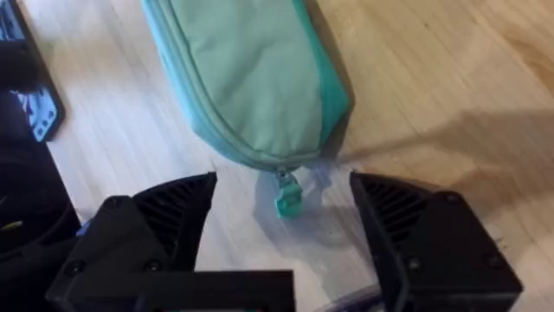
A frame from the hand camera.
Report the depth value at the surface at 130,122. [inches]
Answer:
Somewhere near 12.8 inches.
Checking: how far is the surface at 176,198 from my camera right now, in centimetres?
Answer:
Somewhere near 15.6 centimetres.
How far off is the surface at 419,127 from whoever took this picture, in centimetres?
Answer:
18.8 centimetres from the camera.
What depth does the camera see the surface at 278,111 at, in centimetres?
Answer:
I'd say 16.3 centimetres.
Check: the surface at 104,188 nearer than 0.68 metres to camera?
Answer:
yep
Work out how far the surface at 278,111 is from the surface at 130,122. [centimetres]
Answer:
Around 22.4 centimetres.
